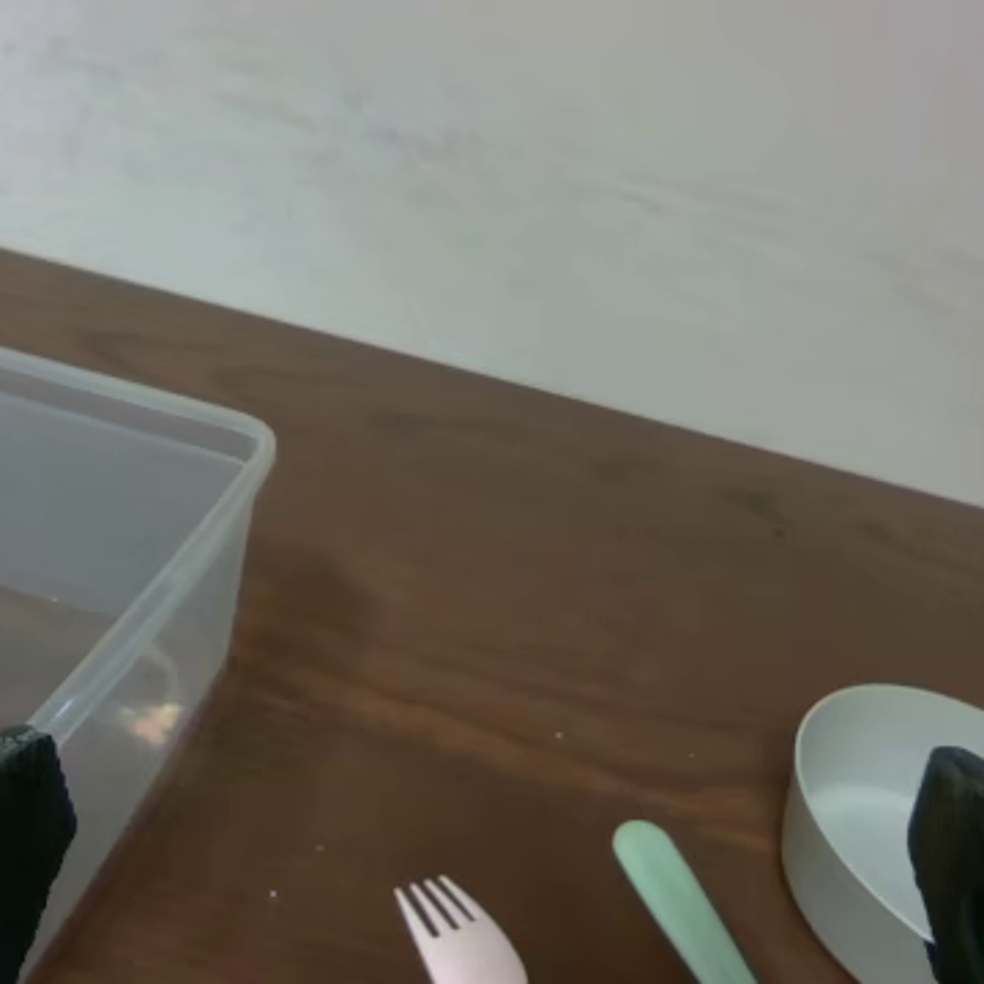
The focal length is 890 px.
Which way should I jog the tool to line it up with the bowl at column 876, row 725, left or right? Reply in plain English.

Pretty sure it's right.

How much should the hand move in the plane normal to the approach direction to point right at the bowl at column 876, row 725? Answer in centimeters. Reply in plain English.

The sideways and vertical offset from the gripper's axis to the bowl at column 876, row 725 is 15.2 cm right and 15.2 cm down.

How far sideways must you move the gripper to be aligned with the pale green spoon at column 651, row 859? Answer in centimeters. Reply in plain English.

Just about 5.8 cm right.

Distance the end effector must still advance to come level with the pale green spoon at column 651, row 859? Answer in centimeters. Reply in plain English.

14.7 cm from the fingertips.

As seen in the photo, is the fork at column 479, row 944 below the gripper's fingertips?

Yes.

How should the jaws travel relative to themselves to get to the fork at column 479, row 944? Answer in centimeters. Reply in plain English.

It needs 0.1 cm right, 15.5 cm down and 10.6 cm forward.

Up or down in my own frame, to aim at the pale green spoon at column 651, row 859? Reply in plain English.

Camera frame says down.

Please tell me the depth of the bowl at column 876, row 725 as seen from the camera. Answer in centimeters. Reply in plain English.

Somewhere near 33.8 cm.

